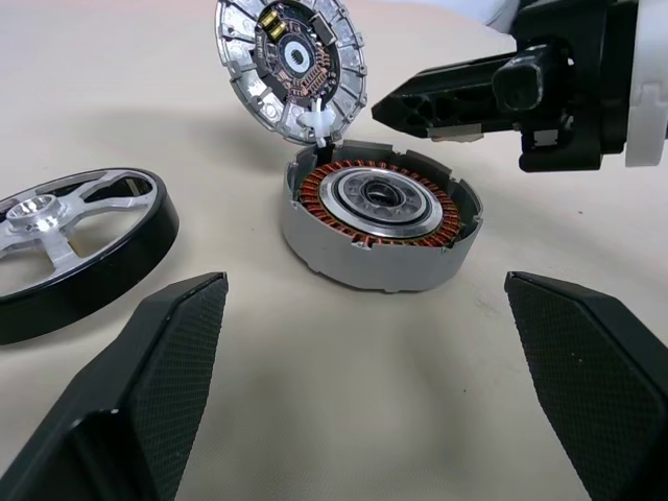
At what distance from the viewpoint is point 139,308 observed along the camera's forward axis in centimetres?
7.4

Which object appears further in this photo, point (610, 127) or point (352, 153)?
point (352, 153)

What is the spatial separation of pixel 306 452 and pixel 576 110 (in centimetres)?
14.3

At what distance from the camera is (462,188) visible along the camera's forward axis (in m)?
0.201

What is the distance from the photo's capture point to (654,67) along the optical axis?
123 millimetres

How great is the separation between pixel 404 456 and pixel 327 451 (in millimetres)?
23

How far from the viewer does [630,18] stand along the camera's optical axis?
0.407 feet

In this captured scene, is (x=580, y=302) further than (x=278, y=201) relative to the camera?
No

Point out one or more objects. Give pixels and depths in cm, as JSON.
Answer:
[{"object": "motor housing", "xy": [381, 214], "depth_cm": 17.8}]

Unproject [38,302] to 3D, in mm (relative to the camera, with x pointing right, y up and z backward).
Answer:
(-83, -14, -113)

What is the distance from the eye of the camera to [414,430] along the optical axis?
0.415 ft

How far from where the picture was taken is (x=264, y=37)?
19.3 cm

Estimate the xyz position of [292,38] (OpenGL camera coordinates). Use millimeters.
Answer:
(-20, 108, -206)

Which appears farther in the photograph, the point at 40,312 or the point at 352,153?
the point at 352,153

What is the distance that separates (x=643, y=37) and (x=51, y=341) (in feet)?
0.690

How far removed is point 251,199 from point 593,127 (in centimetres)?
15.3

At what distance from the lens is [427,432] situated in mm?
126

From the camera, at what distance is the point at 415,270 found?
0.164 meters
